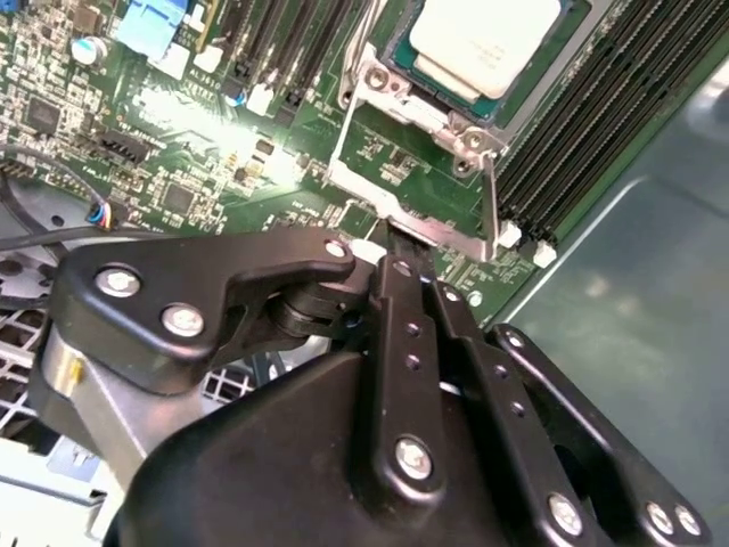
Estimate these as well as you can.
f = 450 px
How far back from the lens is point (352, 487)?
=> 6.2 centimeters
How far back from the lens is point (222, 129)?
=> 18.3 centimeters
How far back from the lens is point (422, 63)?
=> 16.6 centimeters
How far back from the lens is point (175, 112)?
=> 17.9 centimeters
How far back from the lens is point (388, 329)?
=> 9.0 centimeters
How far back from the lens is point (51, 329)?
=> 7.1 centimeters
